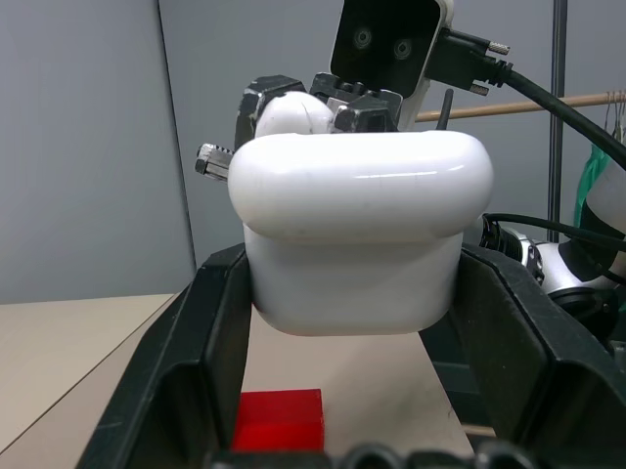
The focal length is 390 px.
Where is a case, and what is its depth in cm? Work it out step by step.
Position in the image: (363, 235)
Edge pixels: (244, 235), (461, 232)
Span in the image = √((461 - 244)² + (235 - 232)²) = 217 px
Real span ≈ 4.5 cm
Depth = focal length · real span / span in the image = 390 · 4.5 / 217 = 8.1 cm
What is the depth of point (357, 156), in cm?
7.1
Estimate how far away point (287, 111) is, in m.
0.103
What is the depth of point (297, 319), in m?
0.089
